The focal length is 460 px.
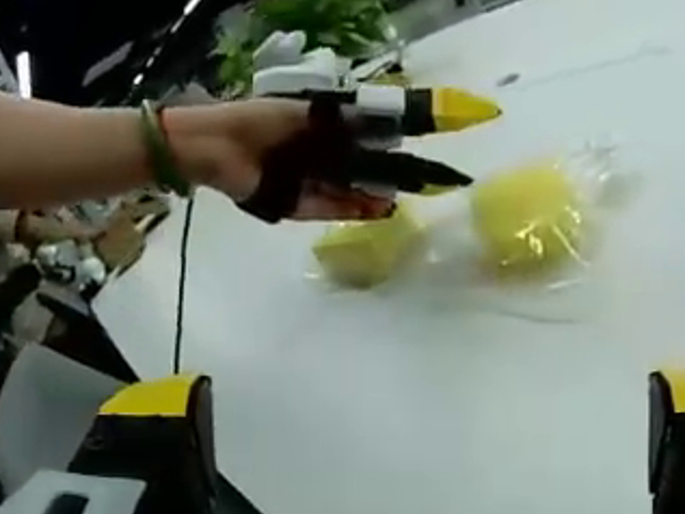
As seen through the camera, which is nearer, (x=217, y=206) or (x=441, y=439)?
(x=441, y=439)

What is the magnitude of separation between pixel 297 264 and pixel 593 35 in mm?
534

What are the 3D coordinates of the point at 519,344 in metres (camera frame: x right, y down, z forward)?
(0.104, 0.056, 0.258)

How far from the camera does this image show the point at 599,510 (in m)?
0.155

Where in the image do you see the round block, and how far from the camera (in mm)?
(526, 214), 285 mm

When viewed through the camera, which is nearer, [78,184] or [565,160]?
[78,184]

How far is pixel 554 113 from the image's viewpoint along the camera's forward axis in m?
0.438

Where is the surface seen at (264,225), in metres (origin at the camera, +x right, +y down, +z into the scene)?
(-0.128, -0.049, 0.742)

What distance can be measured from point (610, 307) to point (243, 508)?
284 mm

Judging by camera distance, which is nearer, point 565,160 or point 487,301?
point 487,301

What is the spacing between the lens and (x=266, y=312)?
1.636 ft

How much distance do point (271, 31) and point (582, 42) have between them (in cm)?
60.3

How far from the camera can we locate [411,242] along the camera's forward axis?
42.4 centimetres

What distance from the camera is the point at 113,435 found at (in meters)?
0.087

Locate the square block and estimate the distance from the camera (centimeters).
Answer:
[368, 249], 39.8 centimeters

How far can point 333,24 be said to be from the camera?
841 millimetres

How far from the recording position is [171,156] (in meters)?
0.292

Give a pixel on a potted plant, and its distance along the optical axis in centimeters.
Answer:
[305,14], 82.5 centimeters

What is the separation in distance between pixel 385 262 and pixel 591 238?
0.182 metres

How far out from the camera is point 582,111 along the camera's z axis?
0.405m
